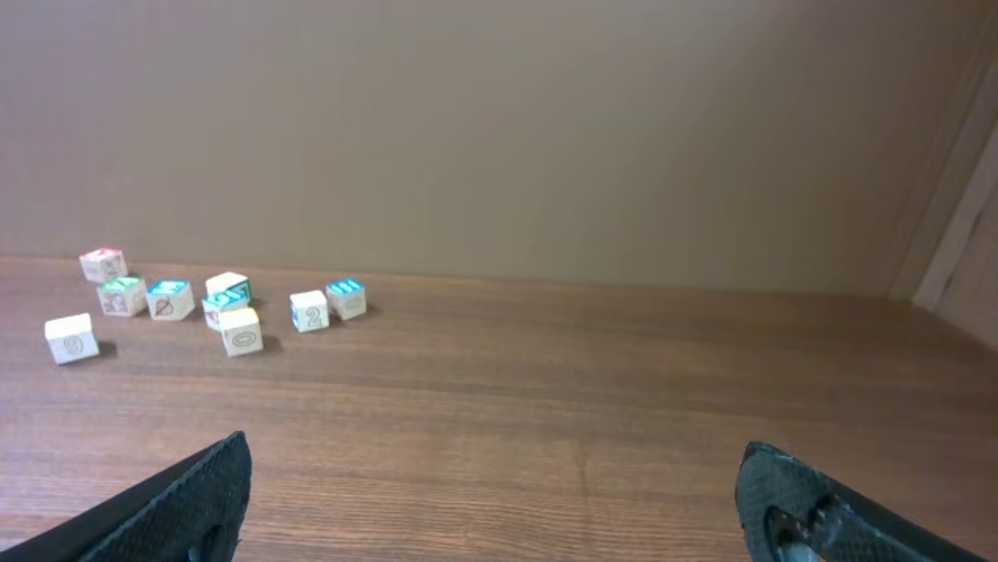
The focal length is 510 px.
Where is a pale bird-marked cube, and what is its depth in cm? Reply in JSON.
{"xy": [70, 337], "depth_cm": 42.7}
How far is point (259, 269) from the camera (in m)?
0.629
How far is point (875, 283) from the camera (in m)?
0.655
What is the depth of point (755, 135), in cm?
57.3
